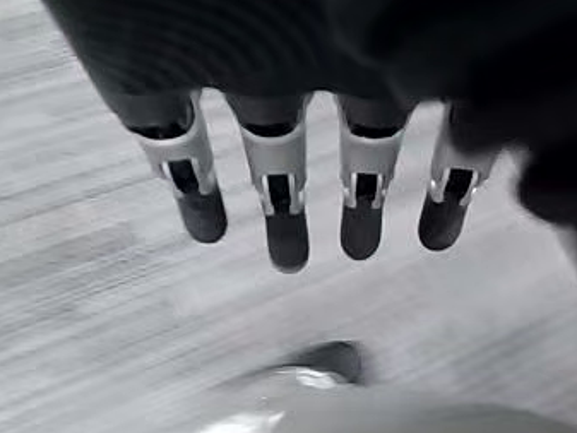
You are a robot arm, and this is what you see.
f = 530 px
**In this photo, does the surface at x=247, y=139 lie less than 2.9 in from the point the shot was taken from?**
No.

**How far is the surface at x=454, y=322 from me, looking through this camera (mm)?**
579

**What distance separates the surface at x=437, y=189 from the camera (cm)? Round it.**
15

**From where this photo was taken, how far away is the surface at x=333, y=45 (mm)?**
78

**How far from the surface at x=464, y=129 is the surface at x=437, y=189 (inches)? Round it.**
3

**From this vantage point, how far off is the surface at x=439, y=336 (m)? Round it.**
0.57

